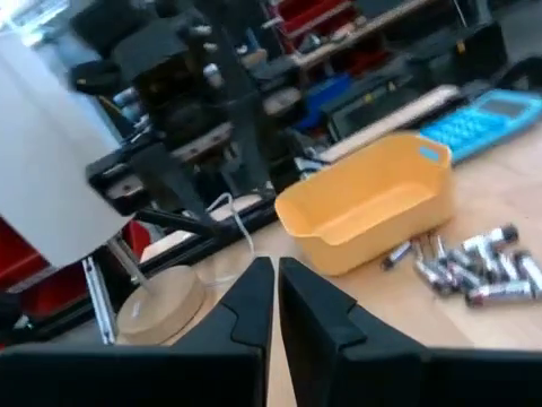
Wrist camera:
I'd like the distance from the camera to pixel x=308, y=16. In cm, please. About 297.1 cm from the camera.
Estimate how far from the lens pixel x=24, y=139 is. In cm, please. 36.0 cm.
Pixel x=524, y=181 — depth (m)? 0.424 m or so.
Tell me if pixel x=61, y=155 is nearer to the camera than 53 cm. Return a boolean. true
